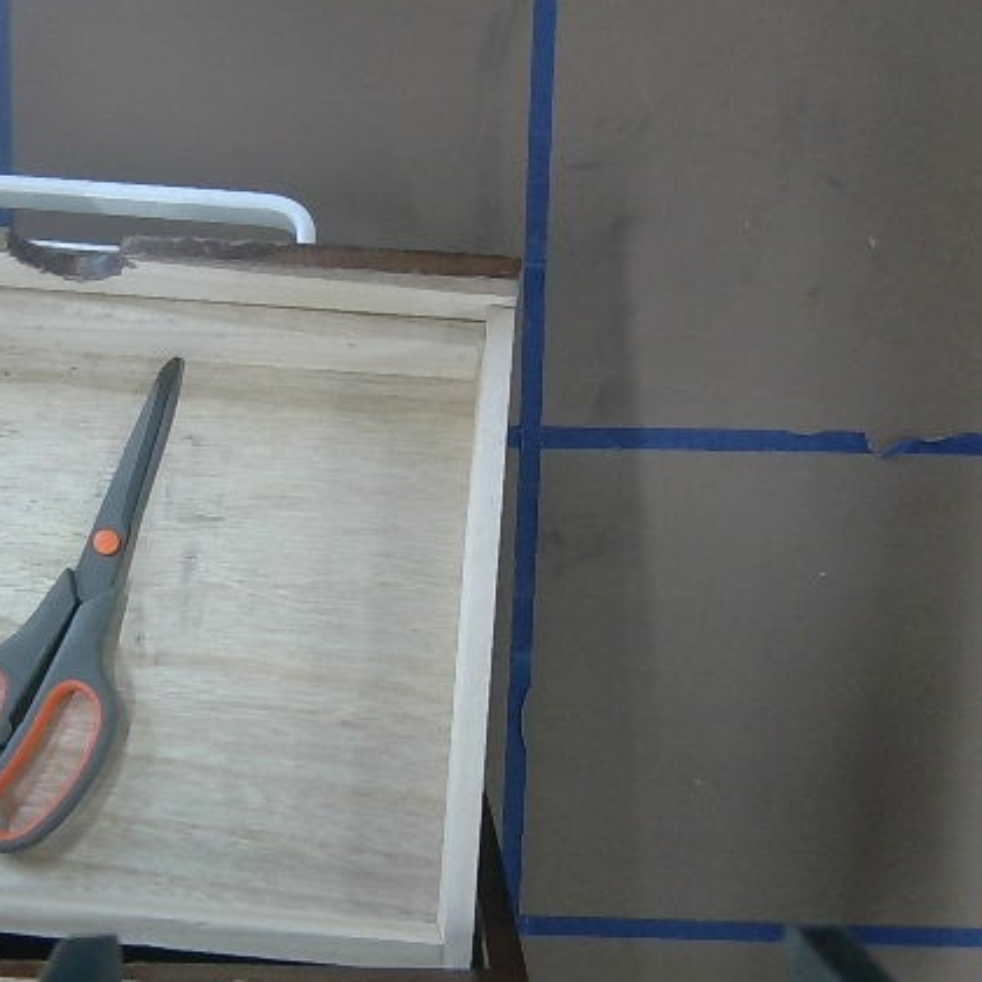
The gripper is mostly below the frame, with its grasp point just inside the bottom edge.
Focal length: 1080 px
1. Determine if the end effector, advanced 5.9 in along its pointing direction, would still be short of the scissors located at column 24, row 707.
yes
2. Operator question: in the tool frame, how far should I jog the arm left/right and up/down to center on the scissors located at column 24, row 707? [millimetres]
left 142, down 23
